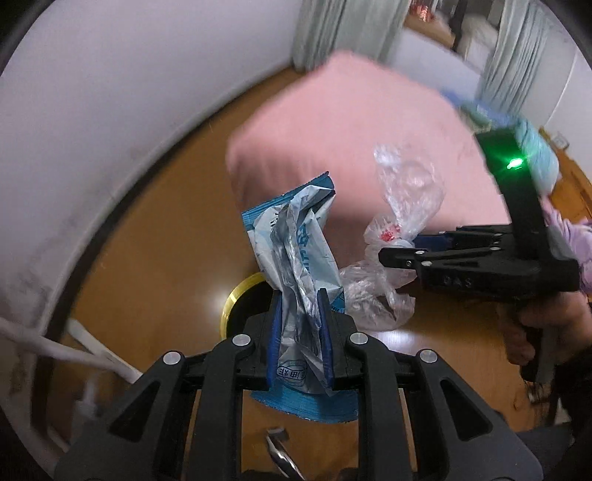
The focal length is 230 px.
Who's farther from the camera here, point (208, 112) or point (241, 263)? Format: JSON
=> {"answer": "point (208, 112)"}
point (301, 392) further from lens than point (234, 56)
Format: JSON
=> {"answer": false}
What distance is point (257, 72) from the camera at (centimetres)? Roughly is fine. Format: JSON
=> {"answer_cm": 149}
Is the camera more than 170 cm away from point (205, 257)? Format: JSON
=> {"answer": false}
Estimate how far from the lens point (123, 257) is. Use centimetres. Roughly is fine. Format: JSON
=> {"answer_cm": 66}
